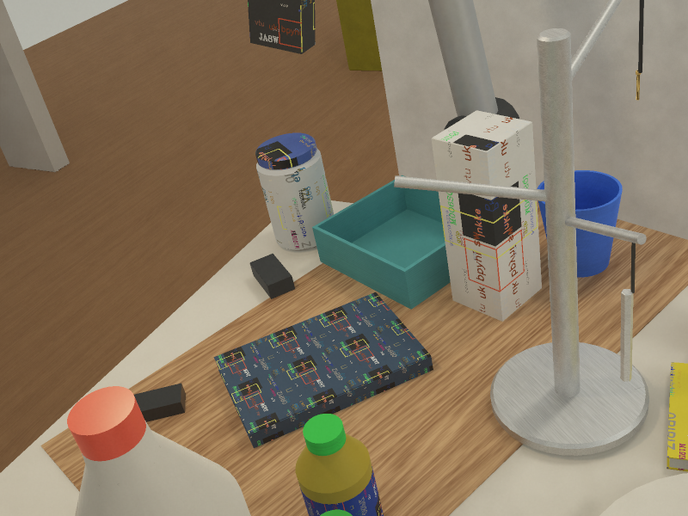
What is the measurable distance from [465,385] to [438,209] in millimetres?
308

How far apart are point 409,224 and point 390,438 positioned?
0.373 m

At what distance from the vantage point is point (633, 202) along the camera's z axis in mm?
1242

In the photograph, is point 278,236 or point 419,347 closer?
point 419,347

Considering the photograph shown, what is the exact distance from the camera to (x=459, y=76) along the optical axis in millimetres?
928

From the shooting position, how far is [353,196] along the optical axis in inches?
110.86

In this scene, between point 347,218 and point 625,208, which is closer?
point 347,218

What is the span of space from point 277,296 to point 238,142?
8.416ft

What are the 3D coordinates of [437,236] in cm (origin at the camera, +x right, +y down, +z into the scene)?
(11.8, -2.8, 99.1)

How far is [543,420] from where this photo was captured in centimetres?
68.8

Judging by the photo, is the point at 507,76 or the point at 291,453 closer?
the point at 291,453

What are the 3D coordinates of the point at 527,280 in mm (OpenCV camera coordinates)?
(197, 24, 841)

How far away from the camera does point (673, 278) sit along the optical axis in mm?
840

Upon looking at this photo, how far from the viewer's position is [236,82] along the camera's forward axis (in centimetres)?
408.6

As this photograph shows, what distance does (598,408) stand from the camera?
27.04 inches

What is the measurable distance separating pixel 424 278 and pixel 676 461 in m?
0.332

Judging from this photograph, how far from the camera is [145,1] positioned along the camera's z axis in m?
6.097
